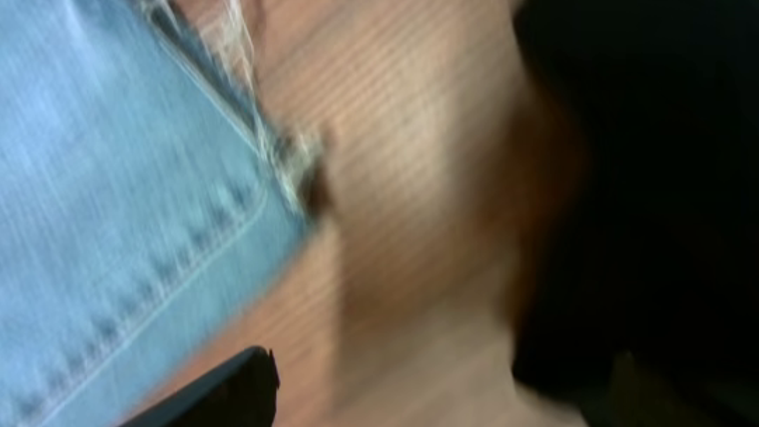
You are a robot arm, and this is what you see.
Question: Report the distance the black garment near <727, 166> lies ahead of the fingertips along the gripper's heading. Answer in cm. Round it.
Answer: 4

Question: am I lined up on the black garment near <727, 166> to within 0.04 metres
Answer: No.

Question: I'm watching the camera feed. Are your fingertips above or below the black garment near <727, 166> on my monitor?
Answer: Below.

